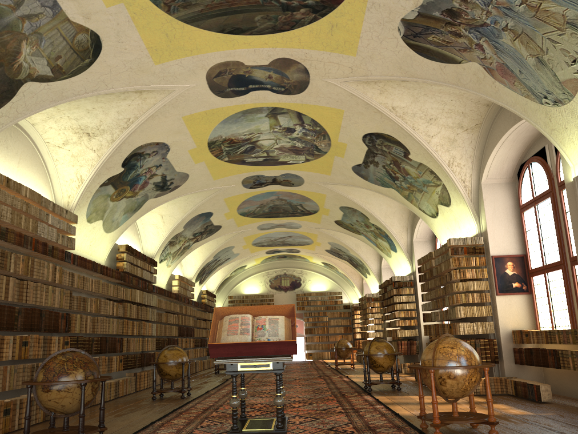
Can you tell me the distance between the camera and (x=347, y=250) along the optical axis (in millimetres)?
29364

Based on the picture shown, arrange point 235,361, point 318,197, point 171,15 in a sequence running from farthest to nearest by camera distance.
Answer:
point 318,197 → point 171,15 → point 235,361

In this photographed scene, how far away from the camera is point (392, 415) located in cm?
919

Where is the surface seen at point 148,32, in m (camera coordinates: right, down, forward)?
(-2.67, -3.50, 9.71)

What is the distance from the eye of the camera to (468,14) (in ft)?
27.4

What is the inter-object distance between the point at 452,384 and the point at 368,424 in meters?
1.81

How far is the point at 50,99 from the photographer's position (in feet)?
32.9

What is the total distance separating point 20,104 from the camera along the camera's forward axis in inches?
376

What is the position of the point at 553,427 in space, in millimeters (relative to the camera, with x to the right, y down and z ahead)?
(3969, 3167, 7554)

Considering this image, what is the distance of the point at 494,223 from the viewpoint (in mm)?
13004

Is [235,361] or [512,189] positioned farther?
[512,189]

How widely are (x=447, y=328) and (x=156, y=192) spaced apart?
10025 millimetres

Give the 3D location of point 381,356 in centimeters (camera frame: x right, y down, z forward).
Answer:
(253, 380, 1374)

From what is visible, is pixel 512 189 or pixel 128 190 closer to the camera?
pixel 512 189

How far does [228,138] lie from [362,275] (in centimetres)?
1891

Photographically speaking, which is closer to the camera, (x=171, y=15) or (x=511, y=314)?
(x=171, y=15)

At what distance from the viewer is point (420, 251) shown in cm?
2080

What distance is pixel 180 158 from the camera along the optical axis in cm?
1550

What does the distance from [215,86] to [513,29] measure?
6699 mm

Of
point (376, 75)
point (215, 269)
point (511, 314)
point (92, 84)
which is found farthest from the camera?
point (215, 269)

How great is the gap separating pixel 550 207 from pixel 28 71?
11.1m

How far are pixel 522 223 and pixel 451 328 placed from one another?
10.6 ft

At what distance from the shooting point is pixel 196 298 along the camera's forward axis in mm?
31626
